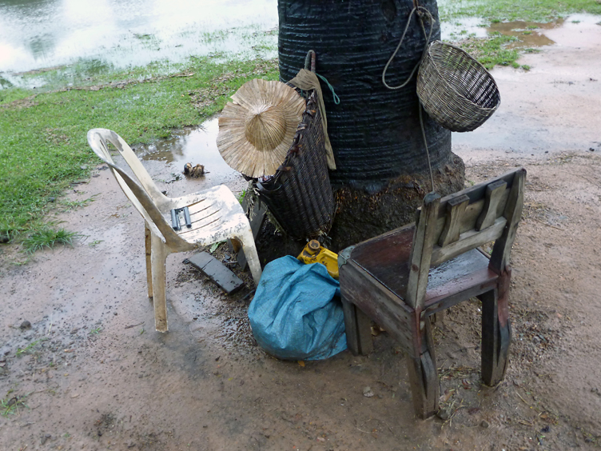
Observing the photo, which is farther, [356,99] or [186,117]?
[186,117]

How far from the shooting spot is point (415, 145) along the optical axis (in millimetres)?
3271

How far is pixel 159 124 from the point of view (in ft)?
22.5

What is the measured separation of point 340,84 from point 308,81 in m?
0.22

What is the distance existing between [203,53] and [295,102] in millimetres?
9473

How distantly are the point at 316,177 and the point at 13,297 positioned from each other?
259cm

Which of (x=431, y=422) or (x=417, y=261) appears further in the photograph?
(x=431, y=422)

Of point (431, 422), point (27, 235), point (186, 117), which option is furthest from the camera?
point (186, 117)

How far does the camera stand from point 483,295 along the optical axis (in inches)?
93.5

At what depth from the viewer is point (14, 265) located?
4054 mm

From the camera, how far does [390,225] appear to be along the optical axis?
3413mm

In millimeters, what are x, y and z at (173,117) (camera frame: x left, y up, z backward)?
(1887, 1614, -7112)

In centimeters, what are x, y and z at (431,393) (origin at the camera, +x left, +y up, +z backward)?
(-64, -81, -230)

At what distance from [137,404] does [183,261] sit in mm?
1451

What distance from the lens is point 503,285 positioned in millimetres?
2319

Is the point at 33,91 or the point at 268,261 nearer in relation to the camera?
the point at 268,261

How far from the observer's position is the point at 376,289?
230 cm

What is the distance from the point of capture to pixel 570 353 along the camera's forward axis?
271 cm

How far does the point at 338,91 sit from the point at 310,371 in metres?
1.74

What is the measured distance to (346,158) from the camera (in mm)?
3248

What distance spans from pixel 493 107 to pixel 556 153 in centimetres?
274

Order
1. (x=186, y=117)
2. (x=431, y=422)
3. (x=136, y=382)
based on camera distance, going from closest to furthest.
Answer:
1. (x=431, y=422)
2. (x=136, y=382)
3. (x=186, y=117)

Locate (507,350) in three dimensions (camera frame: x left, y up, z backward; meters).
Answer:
(-1.06, -0.64, -2.44)
